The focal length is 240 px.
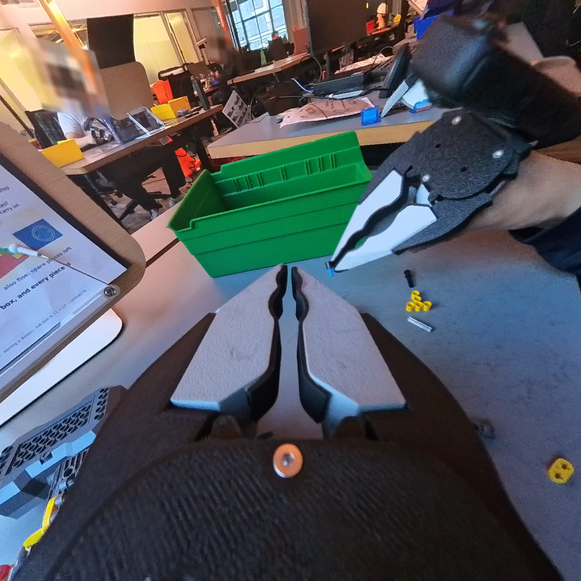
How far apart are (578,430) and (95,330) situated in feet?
1.67

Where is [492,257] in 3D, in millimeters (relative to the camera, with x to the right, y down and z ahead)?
(236, -39, 285)

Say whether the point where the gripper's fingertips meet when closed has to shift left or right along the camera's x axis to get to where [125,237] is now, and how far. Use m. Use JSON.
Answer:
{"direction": "left", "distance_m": 0.218}

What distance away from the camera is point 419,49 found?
12.8 centimetres

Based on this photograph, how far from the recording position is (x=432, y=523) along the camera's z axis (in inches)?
1.65

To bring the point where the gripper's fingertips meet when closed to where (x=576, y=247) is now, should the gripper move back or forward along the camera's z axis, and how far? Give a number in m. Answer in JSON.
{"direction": "forward", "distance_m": 0.063}

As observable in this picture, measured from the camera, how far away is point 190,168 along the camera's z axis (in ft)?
9.43

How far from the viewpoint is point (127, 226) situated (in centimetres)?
249.3

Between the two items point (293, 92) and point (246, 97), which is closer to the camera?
point (293, 92)

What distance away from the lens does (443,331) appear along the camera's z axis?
0.771 feet

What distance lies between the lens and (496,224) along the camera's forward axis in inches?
8.11

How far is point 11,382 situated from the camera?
22.0 cm

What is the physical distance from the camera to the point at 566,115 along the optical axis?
0.495 feet

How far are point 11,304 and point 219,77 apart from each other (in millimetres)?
4308

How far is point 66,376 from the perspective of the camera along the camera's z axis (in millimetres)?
302

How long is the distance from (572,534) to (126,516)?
8.91 inches

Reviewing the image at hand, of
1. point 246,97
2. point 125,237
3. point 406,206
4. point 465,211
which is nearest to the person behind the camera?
point 465,211

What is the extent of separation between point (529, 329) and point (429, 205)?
145mm

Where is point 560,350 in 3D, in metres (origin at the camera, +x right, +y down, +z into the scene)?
(0.221, 0.049, 0.200)

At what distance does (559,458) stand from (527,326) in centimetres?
10.8

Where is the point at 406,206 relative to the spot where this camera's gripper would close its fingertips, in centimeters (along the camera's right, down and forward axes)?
(9.8, -5.6, 5.3)

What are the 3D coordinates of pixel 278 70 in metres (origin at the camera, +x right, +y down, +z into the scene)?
(-0.121, -2.233, 2.473)

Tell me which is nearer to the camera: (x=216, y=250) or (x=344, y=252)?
(x=344, y=252)

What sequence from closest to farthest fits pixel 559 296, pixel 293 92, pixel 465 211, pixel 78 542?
pixel 78 542 → pixel 465 211 → pixel 559 296 → pixel 293 92

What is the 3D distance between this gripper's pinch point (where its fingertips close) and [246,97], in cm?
385.5

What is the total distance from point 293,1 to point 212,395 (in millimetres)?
7608

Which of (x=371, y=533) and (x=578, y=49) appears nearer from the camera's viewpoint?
(x=371, y=533)
